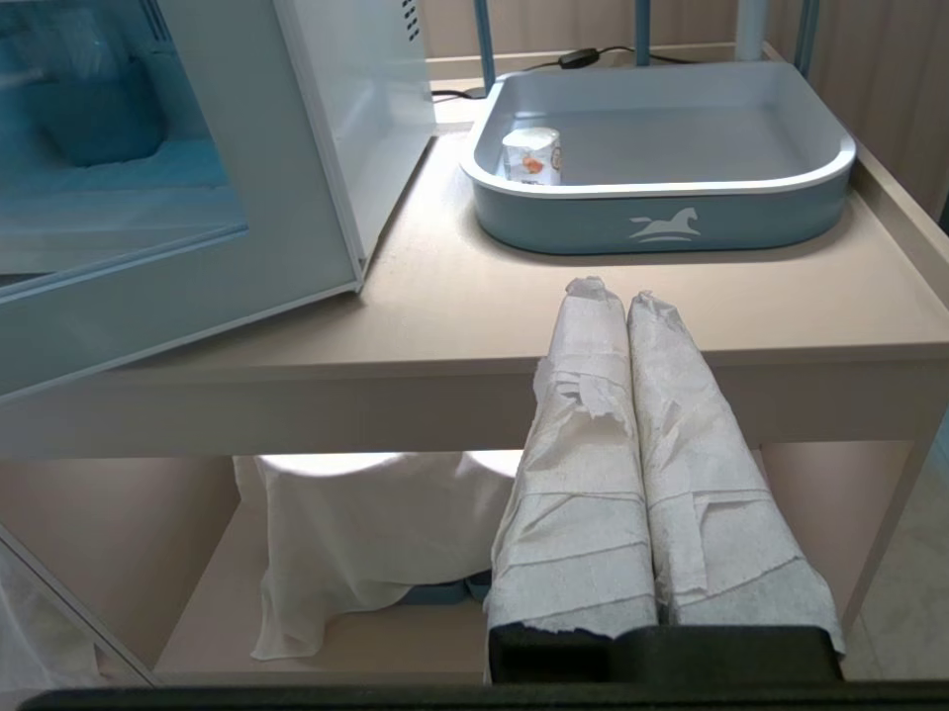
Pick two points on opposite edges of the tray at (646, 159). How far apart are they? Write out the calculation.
True size ≈ 33.3 cm
Opposite edges: (462, 167), (855, 150)
Size in pixels = sqrt((855 - 462)^2 + (167 - 150)^2) = 393 px
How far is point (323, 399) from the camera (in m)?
0.475
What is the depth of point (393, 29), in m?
0.609
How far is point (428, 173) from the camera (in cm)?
67.4
